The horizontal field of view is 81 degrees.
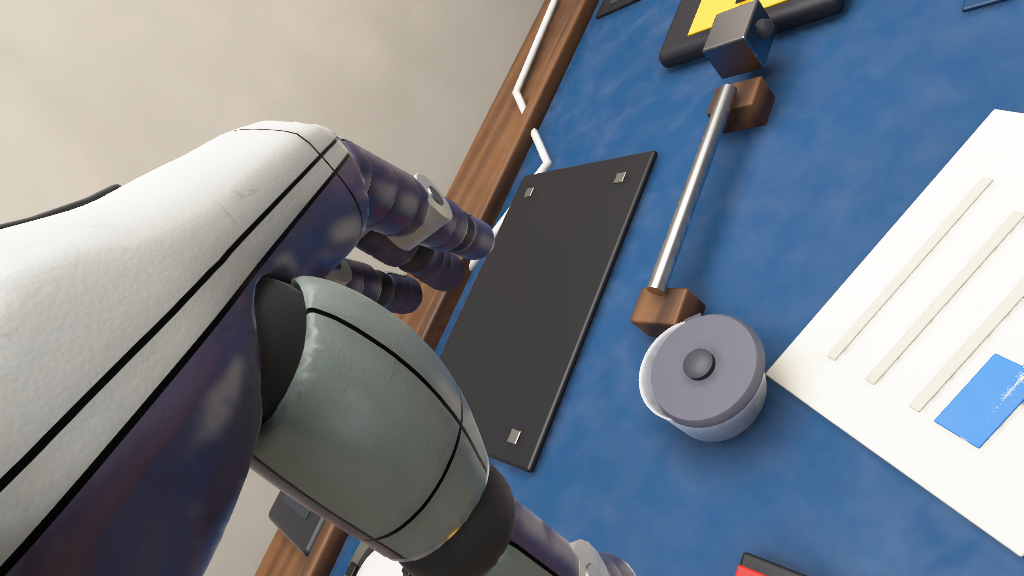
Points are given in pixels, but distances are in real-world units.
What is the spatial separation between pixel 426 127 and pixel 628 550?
51.75 inches

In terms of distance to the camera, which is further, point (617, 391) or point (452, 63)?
point (452, 63)

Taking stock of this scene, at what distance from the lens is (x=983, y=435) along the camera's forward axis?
0.382 meters

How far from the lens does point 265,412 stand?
0.078 m

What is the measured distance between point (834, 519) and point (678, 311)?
0.211 m

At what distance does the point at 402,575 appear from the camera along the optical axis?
0.648 meters

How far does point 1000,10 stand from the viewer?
1.730 ft

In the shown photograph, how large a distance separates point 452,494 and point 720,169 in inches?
25.46

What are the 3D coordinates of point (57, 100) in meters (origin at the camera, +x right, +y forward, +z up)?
(-0.845, 1.119, 0.348)

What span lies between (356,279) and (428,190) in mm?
40

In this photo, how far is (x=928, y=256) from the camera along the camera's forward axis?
46.3cm

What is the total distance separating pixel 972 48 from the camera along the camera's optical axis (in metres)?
0.528

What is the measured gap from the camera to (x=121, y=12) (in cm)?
117.9

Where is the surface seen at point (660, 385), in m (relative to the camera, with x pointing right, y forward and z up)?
(0.124, 0.503, -0.081)

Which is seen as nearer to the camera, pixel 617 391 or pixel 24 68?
pixel 617 391

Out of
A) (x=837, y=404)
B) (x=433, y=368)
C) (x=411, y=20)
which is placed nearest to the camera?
(x=433, y=368)

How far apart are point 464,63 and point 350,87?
361 millimetres

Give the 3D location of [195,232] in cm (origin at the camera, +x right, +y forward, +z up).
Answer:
(-3.9, 7.4, 0.7)

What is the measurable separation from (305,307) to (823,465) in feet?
1.514

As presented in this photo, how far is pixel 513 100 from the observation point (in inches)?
45.85

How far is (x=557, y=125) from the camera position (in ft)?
3.207

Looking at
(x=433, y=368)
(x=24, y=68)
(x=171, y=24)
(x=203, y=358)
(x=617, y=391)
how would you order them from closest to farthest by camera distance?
(x=203, y=358) < (x=433, y=368) < (x=617, y=391) < (x=24, y=68) < (x=171, y=24)

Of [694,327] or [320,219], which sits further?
[694,327]
